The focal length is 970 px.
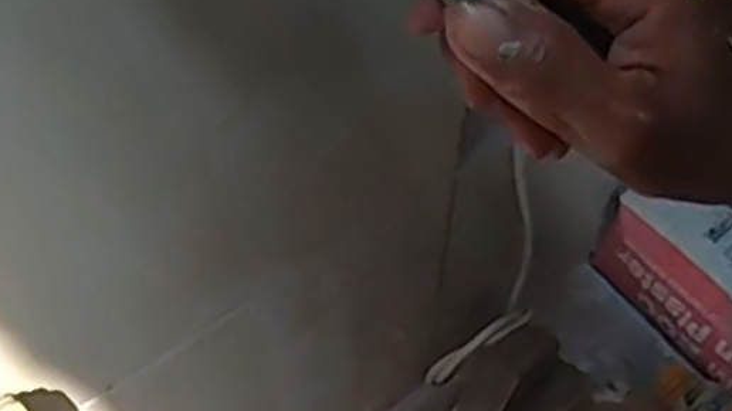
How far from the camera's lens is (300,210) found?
664 millimetres

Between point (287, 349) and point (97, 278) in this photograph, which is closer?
point (97, 278)

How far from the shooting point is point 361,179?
0.684 metres

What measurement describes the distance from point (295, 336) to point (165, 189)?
0.231m

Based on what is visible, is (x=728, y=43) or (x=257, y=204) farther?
(x=257, y=204)

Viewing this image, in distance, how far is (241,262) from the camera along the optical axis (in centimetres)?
64.5

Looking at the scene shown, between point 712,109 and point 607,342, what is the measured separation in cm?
75.1

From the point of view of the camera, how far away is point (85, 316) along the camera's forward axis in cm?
55.6

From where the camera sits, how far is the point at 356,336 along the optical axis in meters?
0.804

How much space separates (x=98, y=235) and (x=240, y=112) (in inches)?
4.18

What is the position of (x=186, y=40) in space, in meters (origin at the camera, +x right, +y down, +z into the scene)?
(-0.091, -0.083, 0.490)

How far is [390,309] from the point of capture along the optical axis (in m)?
0.817

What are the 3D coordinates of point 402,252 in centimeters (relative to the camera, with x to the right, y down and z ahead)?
(2.8, 3.9, 77.8)

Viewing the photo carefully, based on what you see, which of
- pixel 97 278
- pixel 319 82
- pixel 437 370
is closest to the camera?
pixel 97 278

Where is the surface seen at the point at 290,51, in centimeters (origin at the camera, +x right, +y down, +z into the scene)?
(-4.7, -9.3, 59.2)

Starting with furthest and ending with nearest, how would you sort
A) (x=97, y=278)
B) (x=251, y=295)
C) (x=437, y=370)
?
(x=437, y=370) > (x=251, y=295) > (x=97, y=278)

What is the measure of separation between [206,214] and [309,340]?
206mm

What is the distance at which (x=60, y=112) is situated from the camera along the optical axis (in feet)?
1.510

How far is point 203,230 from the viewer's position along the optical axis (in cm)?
59.4

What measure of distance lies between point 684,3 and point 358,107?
1.175ft

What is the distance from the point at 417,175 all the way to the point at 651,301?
35.8cm

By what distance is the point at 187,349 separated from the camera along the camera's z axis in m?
0.647

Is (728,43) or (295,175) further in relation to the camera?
(295,175)
